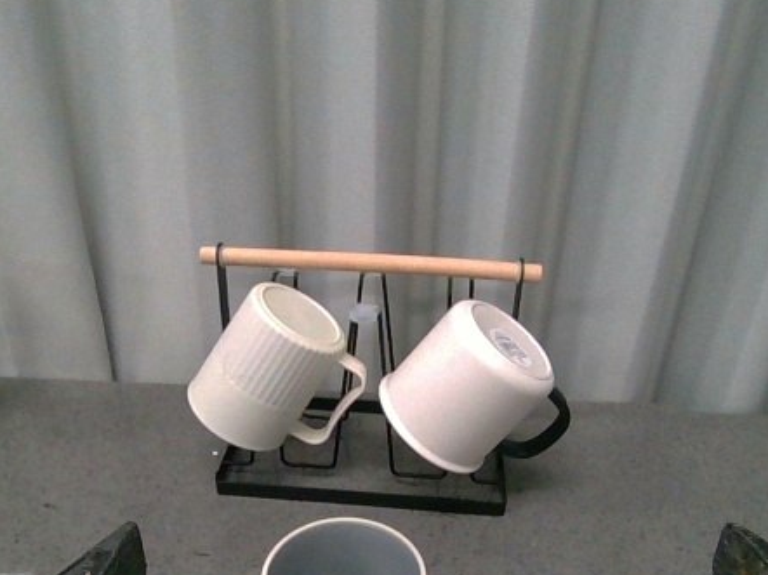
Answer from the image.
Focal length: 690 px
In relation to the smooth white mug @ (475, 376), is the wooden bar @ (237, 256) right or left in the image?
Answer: left
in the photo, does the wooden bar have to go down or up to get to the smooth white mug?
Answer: down
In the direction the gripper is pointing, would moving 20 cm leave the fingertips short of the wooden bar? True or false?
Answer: true
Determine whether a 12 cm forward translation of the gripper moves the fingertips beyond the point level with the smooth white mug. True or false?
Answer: false
